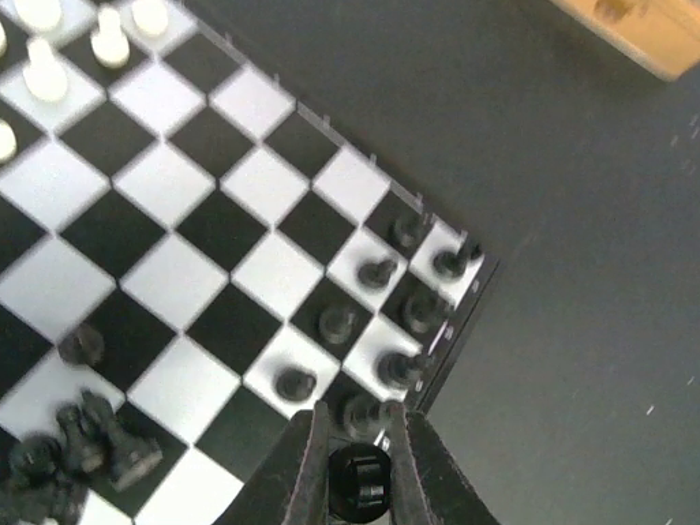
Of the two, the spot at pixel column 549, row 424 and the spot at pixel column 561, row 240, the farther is the spot at pixel column 561, row 240.
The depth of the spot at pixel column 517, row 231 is 12.7 inches.
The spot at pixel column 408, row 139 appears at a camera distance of 12.4 inches.
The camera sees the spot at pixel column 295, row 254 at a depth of 9.8 inches.
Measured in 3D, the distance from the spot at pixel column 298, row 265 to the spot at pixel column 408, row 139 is 4.6 inches.
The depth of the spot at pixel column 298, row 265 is 9.8 inches.
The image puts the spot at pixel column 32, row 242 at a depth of 8.3 inches.
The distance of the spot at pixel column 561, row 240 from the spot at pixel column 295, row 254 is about 7.1 inches.
